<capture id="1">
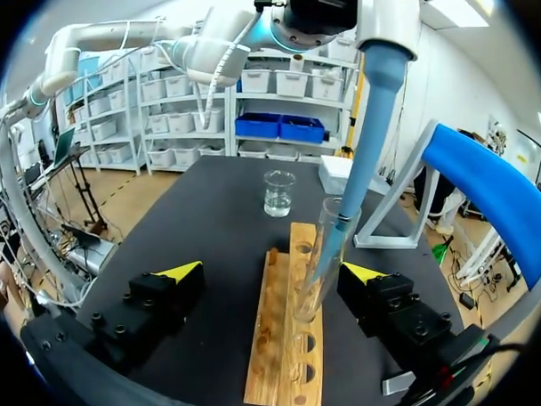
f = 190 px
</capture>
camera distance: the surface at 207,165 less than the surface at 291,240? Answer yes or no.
No

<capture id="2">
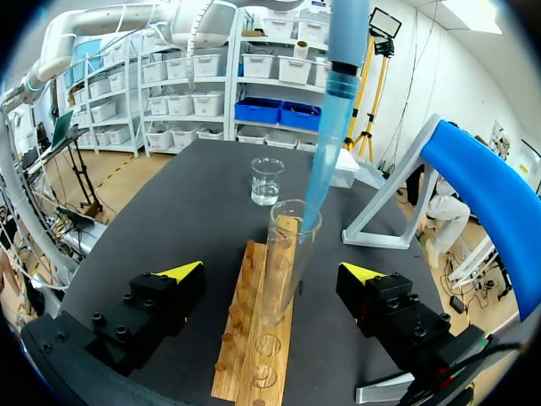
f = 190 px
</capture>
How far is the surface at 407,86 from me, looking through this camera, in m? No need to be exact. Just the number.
1.5

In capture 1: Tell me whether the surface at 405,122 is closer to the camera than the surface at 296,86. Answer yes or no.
No

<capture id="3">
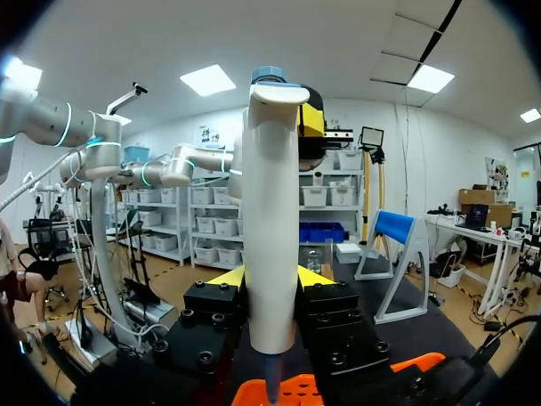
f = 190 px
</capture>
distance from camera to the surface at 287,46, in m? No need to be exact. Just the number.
1.5

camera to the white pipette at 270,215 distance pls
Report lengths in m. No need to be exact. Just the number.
0.1

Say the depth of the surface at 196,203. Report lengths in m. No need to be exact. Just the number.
2.6

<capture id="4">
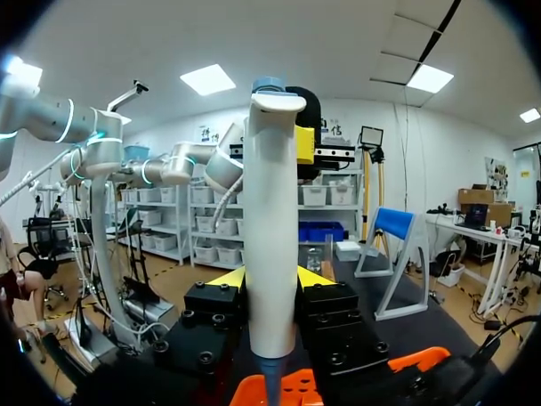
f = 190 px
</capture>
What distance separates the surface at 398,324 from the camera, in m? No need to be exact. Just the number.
0.3

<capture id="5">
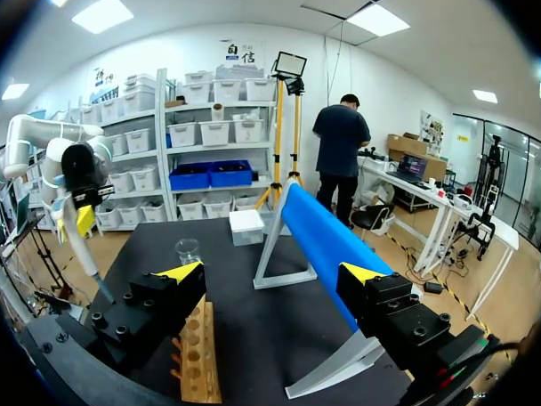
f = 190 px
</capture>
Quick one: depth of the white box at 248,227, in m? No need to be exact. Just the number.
0.6

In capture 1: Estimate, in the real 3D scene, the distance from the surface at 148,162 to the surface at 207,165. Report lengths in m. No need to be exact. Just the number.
2.0

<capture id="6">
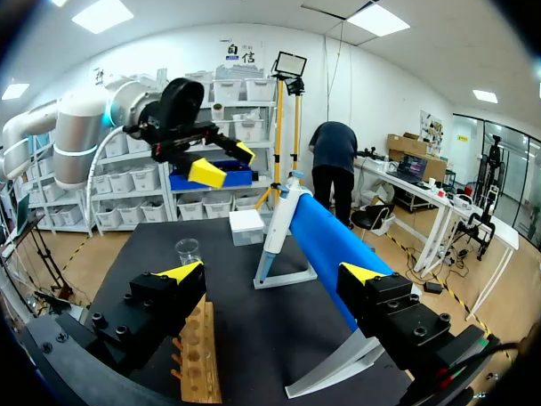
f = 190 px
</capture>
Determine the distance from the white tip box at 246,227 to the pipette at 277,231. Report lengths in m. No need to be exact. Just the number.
0.3

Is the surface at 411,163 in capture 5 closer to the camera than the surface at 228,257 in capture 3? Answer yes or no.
Yes

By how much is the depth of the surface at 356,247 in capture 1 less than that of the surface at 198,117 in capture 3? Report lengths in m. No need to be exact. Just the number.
2.8

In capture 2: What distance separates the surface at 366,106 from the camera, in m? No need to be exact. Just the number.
1.8

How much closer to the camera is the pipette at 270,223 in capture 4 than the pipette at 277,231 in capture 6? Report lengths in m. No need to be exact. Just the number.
0.2

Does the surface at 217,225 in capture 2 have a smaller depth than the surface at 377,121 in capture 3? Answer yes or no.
Yes

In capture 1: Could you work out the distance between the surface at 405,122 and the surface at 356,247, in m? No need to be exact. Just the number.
2.5

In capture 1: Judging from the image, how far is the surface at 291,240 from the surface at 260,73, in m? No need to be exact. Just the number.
1.7

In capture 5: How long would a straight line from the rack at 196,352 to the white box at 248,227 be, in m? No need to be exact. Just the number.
0.4

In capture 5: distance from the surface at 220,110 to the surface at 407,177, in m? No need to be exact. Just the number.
1.9

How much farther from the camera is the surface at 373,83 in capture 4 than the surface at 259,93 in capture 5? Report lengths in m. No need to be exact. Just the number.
0.3

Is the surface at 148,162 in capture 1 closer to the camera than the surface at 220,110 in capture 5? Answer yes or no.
No

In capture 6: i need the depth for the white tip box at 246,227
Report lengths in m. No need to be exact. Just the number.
0.6

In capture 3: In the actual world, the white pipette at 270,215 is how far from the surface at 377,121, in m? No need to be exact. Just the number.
3.1

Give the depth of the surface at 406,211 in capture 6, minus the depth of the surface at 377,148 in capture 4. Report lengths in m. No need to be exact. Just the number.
0.6

